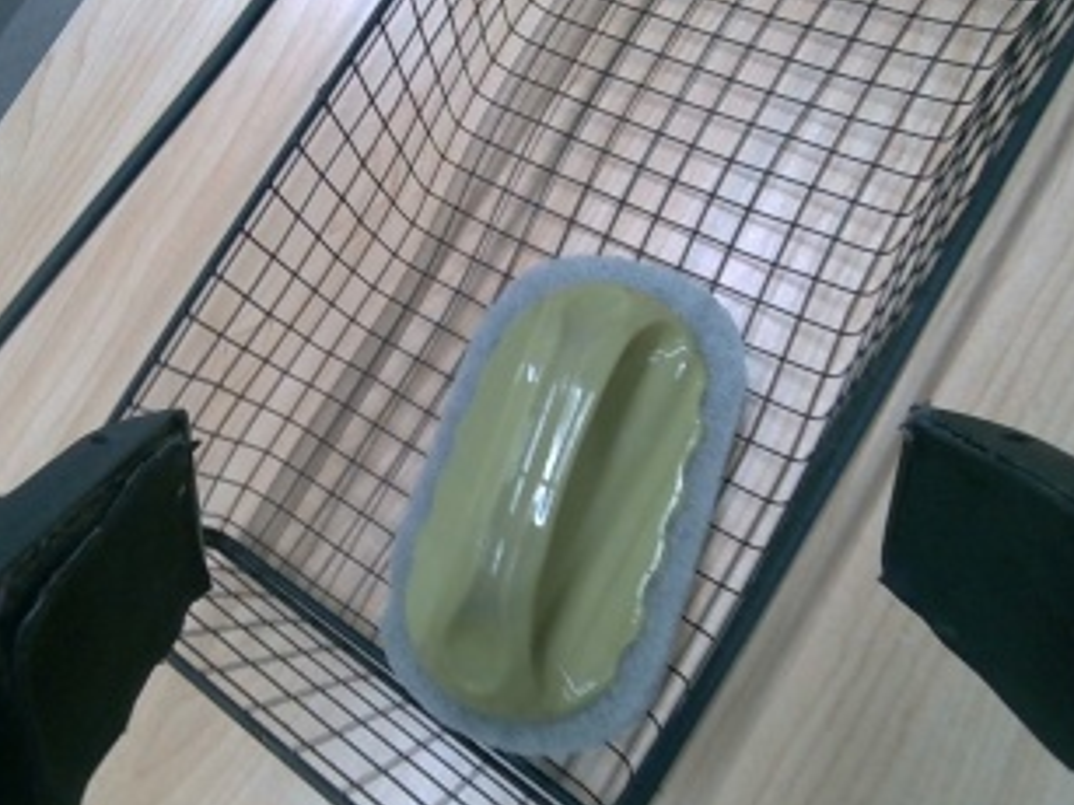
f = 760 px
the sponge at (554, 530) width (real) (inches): 3
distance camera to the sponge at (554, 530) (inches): 7
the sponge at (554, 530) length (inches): 5
